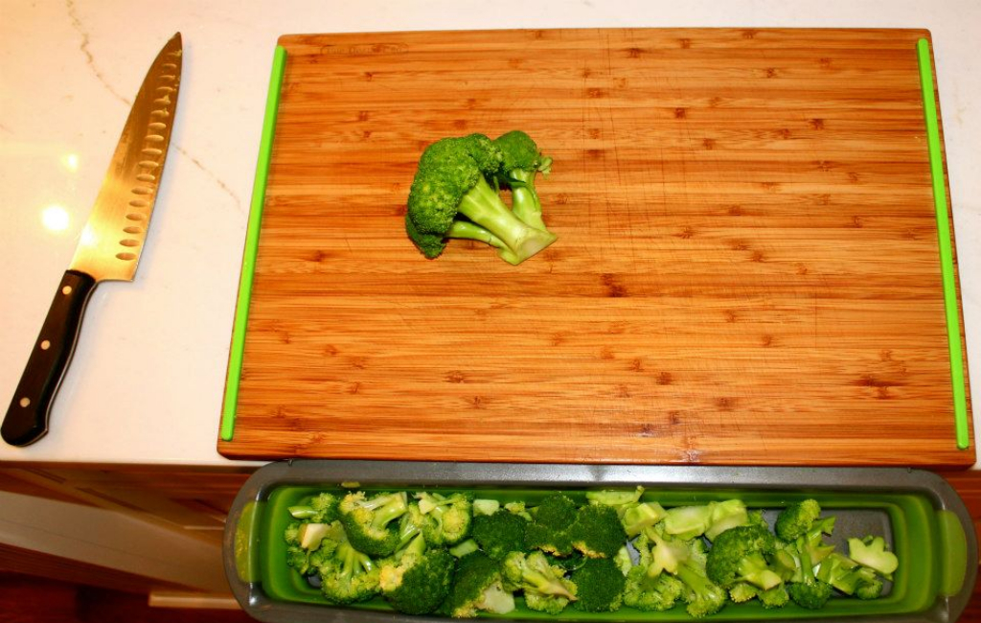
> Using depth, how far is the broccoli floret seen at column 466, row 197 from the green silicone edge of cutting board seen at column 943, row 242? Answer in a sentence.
The segment joining the broccoli floret seen at column 466, row 197 and the green silicone edge of cutting board seen at column 943, row 242 has a length of 35.4 cm.
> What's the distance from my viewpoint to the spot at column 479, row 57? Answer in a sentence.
In this image, the depth of the spot at column 479, row 57 is roughly 81.5 cm.
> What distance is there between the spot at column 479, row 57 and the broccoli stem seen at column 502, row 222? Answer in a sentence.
distance from the spot at column 479, row 57 to the broccoli stem seen at column 502, row 222 is roughly 15.5 cm
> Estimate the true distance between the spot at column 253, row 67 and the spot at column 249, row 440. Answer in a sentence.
From the spot at column 253, row 67 to the spot at column 249, row 440 it is 32.0 cm.
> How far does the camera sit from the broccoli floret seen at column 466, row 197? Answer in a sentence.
The image puts the broccoli floret seen at column 466, row 197 at a depth of 74.0 cm.
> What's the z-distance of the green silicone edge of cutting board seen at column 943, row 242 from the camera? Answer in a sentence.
The estimated depth of the green silicone edge of cutting board seen at column 943, row 242 from the camera is 75.2 cm.
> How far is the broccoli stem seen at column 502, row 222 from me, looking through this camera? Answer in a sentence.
Seen from the camera, the broccoli stem seen at column 502, row 222 lies at a depth of 74.8 cm.
